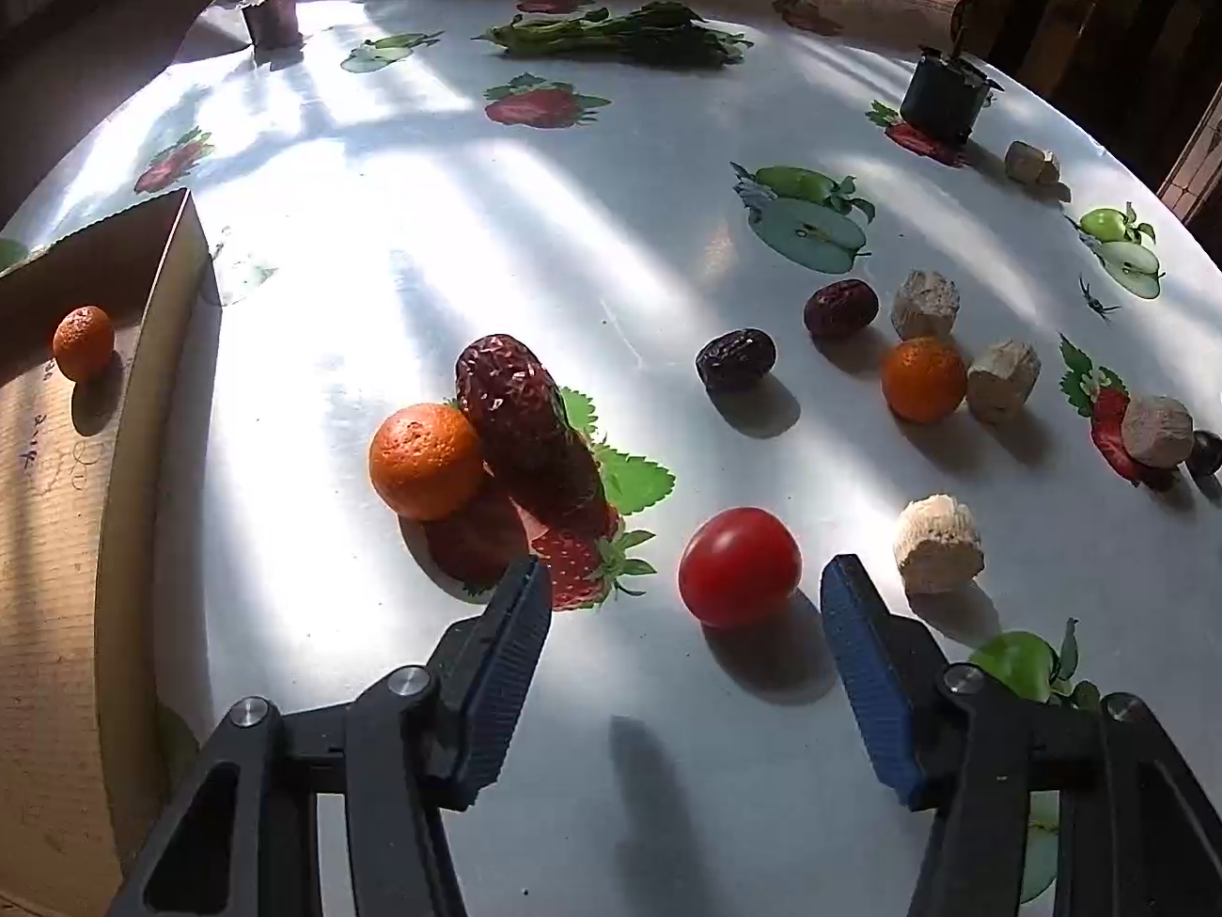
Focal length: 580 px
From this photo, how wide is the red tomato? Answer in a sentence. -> I'd estimate 3.2 cm.
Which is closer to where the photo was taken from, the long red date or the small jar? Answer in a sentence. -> The long red date is nearer.
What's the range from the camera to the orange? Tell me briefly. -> Estimated at 13.8 cm.
